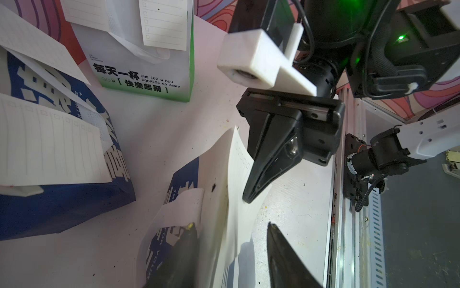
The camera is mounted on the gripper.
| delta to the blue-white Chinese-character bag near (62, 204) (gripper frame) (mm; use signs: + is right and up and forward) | [-181, -46, 63] |
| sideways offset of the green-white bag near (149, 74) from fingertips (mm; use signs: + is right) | -176 |
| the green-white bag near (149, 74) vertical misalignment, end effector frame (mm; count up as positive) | 52 |
